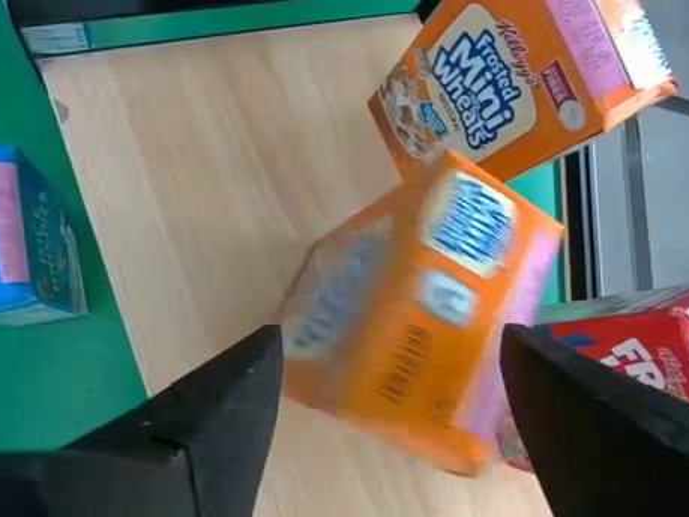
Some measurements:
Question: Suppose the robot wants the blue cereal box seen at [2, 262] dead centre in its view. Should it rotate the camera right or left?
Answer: left

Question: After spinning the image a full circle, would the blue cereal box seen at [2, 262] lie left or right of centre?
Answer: left

